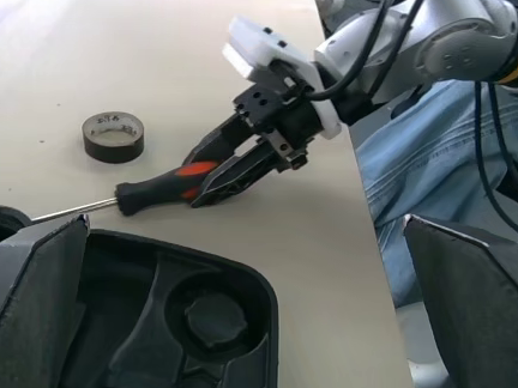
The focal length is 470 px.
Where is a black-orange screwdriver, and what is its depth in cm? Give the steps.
Location: (179, 186)
Endpoints: (122, 183), (131, 215)
Size in pixels = sqrt((131 - 122)^2 + (215 - 183)^2) = 33 px
Real size: about 2.5 cm
Depth = focal length * real size / size in pixels = 470 * 2.5 / 33 = 35.6 cm
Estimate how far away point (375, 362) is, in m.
0.28
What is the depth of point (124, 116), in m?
0.41
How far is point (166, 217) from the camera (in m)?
0.35
